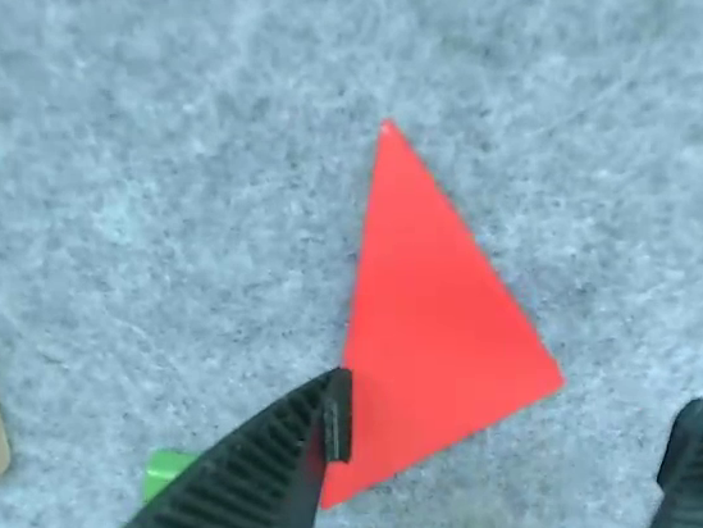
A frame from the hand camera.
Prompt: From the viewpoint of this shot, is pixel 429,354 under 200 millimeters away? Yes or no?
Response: yes

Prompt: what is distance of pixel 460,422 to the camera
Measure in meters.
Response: Maybe 0.134 meters.

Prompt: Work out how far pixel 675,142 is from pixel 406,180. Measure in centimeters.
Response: They're about 5.2 centimeters apart.

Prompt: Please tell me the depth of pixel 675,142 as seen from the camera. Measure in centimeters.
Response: 10.8 centimeters from the camera.

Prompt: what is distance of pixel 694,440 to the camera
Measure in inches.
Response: 3.6 inches.

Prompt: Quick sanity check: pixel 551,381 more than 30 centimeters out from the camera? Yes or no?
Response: no

